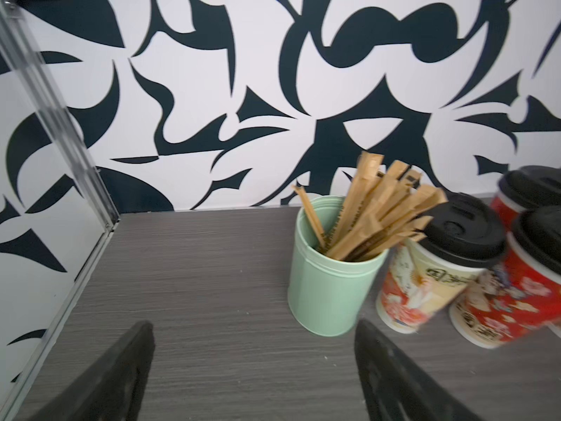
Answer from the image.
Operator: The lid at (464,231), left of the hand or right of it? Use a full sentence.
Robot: Relative to my fingers, the lid at (464,231) is on my right.
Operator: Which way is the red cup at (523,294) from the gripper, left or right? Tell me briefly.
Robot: The red cup at (523,294) lies to the gripper's right.
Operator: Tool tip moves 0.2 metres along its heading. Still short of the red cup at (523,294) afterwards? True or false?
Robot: False.
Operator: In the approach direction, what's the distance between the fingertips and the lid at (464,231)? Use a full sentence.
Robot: The approach-axis offset between the TCP and the lid at (464,231) is 0.121 metres.
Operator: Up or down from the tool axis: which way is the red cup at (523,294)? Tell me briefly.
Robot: Move the gripper down.
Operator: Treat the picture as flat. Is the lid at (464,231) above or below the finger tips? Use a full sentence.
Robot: In the picture, the lid at (464,231) is above the finger tips.
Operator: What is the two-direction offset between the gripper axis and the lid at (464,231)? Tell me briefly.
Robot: Go 0.202 metres to the right and 0.034 metres down.
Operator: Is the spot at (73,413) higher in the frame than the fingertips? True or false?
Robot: False.
